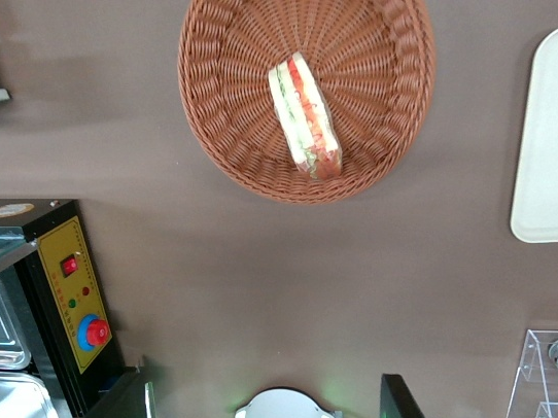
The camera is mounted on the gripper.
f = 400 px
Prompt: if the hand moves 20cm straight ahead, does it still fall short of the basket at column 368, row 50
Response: yes

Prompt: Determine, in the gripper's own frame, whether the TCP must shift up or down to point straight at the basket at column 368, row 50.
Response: up

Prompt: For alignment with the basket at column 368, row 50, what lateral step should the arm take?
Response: right by 0.099m

